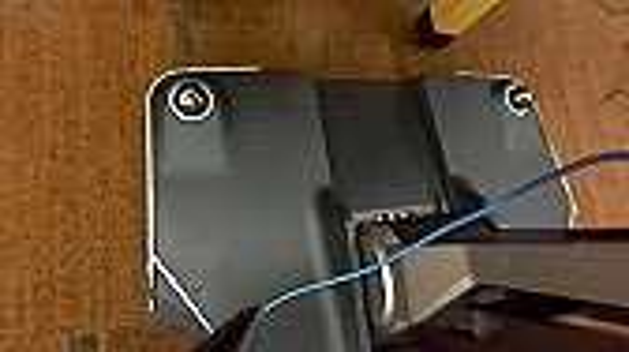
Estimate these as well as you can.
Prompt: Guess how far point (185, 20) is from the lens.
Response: 762 mm

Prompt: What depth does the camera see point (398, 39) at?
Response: 924 mm

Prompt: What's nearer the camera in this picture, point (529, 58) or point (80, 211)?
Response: point (80, 211)

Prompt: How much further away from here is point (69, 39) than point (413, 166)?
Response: 154 mm

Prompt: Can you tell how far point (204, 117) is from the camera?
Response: 442 mm

